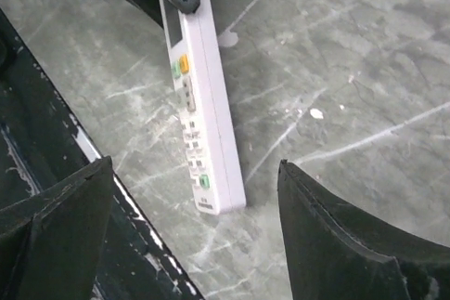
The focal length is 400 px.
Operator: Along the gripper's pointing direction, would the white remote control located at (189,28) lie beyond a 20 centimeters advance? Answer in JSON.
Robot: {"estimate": false}
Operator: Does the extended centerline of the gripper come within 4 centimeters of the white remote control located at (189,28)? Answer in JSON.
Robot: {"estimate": true}
